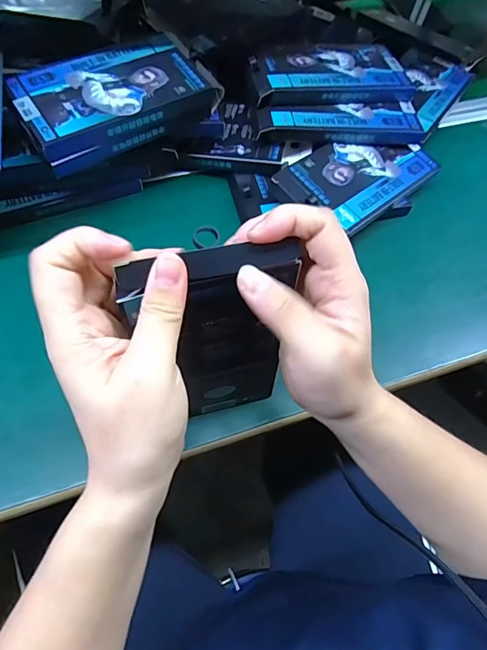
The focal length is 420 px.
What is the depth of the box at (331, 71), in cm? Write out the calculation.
Edge pixels: (248, 77), (404, 70)
Actual size ≈ 17.7 cm
Apparent size = √((404 - 248)² + (77 - 70)²) = 156 px
Distance from the camera = focal length · actual size / apparent size = 420 · 17.7 / 156 = 47.7 cm
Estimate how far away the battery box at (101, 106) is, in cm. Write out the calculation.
Edge pixels: (27, 131), (206, 69)
Actual size ≈ 17.9 cm
Apparent size = √((206 - 27)² + (131 - 69)²) = 189 px
Distance from the camera = focal length · actual size / apparent size = 420 · 17.9 / 189 = 39.8 cm
